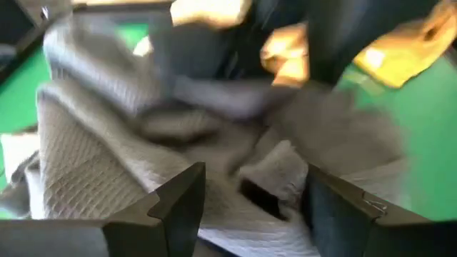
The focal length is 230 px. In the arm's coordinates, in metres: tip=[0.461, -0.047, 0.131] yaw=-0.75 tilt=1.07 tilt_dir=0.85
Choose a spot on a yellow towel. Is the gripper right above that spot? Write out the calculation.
Yellow towel: pixel (405, 51)
Where the gripper would land: (248, 248)
Error right in the image ≈ 0.251 m
Error up in the image ≈ 0.267 m
Image right, in the arm's axes = (cos(yaw), sin(yaw)) = (cos(-0.75), sin(-0.75)) = (0.732, -0.682)
Image up, in the arm's axes = (-sin(yaw), cos(yaw)) = (0.682, 0.732)
Move = error right × image right + error up × image up = 0.251 × (0.732, -0.682) + 0.267 × (0.682, 0.732) = (0.366, 0.024) m
New position = tip + move = (0.461, -0.047) + (0.366, 0.024) = (0.827, -0.023) m
Distance to move = √(0.366² + 0.024²) = 0.367 m
Lined up (within 0.02 m)? 0.367 ≥ 0.02, so no
